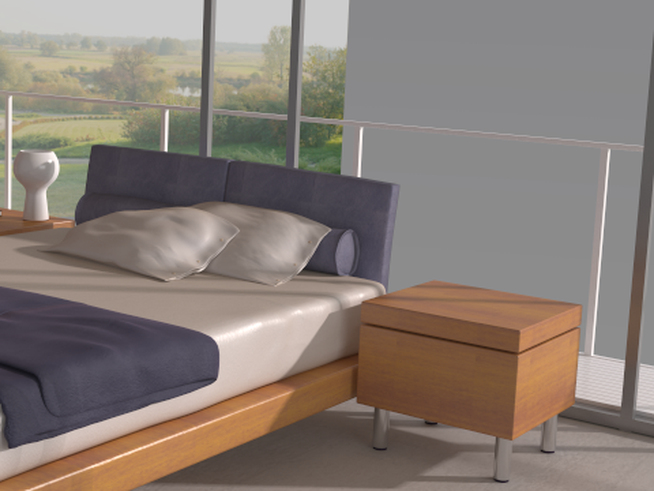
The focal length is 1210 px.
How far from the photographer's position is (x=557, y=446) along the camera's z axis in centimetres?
469

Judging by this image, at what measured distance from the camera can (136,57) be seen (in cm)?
2446

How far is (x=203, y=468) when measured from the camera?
4251 mm

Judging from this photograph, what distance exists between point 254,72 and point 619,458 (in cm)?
2128

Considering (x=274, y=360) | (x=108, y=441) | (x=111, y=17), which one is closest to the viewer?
(x=108, y=441)

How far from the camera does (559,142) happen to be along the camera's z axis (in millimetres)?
5736

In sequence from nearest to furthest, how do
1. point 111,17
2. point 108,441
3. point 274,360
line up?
point 108,441 → point 274,360 → point 111,17

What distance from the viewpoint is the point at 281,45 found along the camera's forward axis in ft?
83.1

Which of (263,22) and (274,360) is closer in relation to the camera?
(274,360)

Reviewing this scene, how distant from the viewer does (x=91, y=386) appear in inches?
133

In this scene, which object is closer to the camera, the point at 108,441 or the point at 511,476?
the point at 108,441

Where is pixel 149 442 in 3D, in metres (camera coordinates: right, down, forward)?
(-0.53, 0.58, 3.57)

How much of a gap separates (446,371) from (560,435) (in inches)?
31.5

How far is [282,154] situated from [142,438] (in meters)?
22.3

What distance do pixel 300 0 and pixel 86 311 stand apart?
220 centimetres

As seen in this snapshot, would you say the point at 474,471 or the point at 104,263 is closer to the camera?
the point at 474,471

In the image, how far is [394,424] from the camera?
191 inches

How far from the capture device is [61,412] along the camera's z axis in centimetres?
327

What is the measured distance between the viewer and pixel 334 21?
25.6 m

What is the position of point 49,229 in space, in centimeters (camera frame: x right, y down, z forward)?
(-131, -7, 564)

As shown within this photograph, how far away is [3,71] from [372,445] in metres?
20.7

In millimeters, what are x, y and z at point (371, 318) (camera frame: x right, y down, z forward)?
(160, 265, 4423)

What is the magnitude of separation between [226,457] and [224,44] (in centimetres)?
2124
